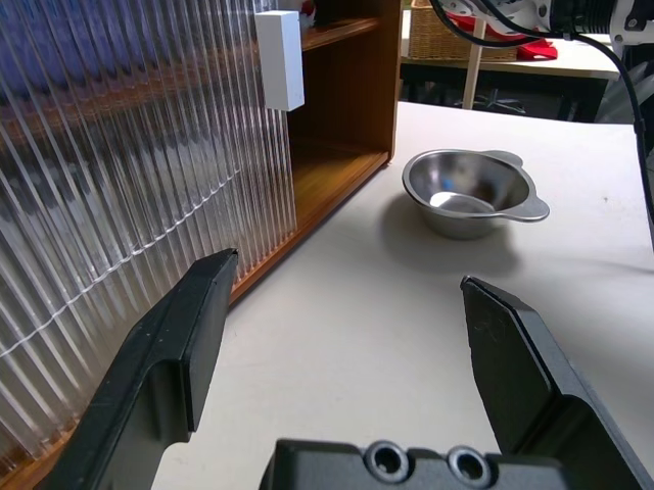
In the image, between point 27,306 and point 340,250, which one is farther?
point 340,250

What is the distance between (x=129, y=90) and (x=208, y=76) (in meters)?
0.051

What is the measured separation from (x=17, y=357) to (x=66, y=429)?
54 millimetres

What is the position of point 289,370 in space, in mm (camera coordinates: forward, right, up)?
(263, -24, -81)

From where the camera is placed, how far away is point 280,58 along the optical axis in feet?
0.801

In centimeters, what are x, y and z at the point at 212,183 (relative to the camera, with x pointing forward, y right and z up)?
(25.2, -7.2, 4.0)

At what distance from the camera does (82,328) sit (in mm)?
202

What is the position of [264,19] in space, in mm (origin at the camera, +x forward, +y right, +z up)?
(235, -37, 134)

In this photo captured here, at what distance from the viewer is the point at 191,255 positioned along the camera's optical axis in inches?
10.02

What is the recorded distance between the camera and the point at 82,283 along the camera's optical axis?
0.643 feet

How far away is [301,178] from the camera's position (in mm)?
436

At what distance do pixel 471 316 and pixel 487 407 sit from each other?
0.89 inches

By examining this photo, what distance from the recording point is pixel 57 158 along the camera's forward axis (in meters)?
0.171

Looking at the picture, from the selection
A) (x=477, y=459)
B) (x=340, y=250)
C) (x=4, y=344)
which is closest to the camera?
(x=477, y=459)

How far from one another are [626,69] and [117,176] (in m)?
0.346

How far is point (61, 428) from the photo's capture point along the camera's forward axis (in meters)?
0.206

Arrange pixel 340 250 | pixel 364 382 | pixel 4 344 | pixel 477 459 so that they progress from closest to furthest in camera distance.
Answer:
pixel 477 459
pixel 4 344
pixel 364 382
pixel 340 250

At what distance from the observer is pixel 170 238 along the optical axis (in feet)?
0.774

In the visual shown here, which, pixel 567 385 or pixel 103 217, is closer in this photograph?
pixel 567 385

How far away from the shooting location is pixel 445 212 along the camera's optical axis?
34.3 centimetres

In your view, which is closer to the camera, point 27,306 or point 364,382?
point 27,306

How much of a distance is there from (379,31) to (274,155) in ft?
0.688

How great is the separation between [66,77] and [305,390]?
205 millimetres
